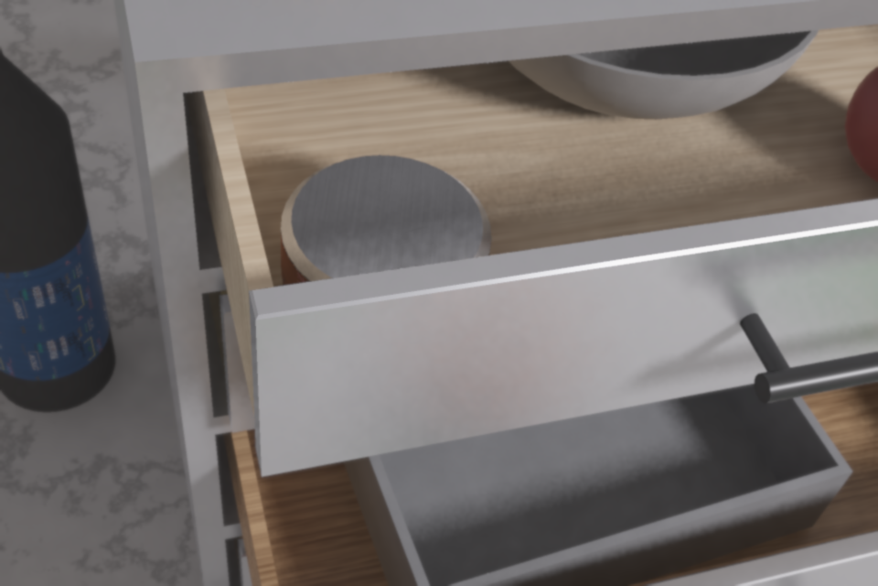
depth of pixel (750, 390)
Tell me briefly. 68.9 cm or so.
What is the distance between pixel (750, 390) and pixel (395, 224), measured point to point? Answer in a sentence. They're about 33.9 cm apart.
Verify: pixel (393, 486) has smaller depth from the camera than pixel (395, 224). Reply YES or NO. NO
In this photo, does pixel (820, 27) lie less than 67 cm from the point the shot was taken from? Reply YES or NO. YES
Ranking pixel (249, 436) and pixel (552, 76) by distance from the camera, which comes out farther? Answer in a sentence. Pixel (249, 436) is further away.
Find the distance between pixel (20, 446) and the camera. Tell me briefly. Approximately 79.2 cm.
